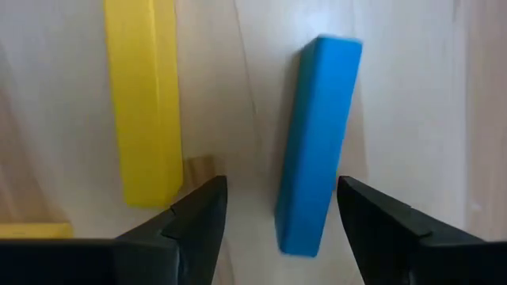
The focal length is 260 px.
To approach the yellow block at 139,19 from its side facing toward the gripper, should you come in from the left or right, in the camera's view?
right
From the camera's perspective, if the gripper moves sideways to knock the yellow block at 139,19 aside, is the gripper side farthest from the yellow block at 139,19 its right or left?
right
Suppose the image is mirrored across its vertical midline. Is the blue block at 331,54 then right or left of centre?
left
